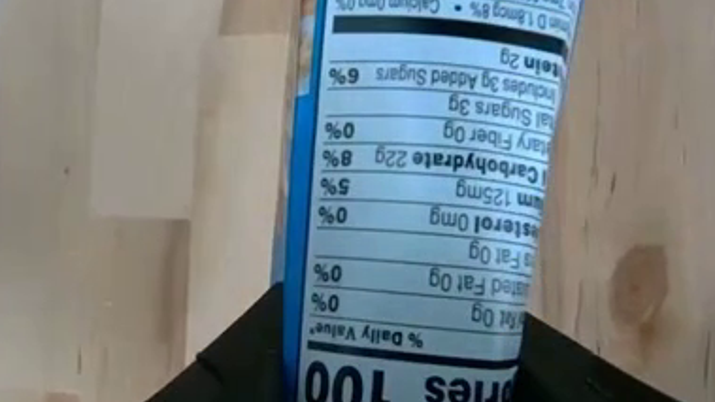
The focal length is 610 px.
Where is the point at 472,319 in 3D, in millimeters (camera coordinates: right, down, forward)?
(13, 13, 70)

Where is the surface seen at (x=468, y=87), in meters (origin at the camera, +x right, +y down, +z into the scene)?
(0.013, -0.014, 0.074)

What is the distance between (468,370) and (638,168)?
0.158 meters

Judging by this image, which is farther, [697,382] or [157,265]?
[157,265]

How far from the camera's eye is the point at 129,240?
0.761 feet

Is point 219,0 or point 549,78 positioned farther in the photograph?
point 219,0

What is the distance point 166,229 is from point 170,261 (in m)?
0.012

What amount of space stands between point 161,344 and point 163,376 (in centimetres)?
1.2

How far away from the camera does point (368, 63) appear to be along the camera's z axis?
0.246 feet

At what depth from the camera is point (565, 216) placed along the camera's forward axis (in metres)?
0.206

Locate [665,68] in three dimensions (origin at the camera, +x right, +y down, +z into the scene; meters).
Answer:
(0.100, -0.043, 0.204)

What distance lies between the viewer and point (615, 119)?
20.5 centimetres

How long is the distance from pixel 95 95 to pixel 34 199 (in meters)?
0.049

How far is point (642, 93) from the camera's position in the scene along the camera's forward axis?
0.204m

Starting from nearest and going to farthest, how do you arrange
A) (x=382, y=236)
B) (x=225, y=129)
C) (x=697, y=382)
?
(x=382, y=236)
(x=697, y=382)
(x=225, y=129)

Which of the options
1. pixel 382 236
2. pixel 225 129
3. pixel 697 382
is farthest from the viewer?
pixel 225 129

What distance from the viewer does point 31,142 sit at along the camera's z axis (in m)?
0.243

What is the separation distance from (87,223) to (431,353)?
20.3cm

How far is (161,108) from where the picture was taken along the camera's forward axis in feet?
0.767

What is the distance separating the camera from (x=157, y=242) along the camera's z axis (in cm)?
23.0

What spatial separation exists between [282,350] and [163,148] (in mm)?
174

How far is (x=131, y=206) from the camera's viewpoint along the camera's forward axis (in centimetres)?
23.3

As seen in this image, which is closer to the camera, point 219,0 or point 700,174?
point 700,174
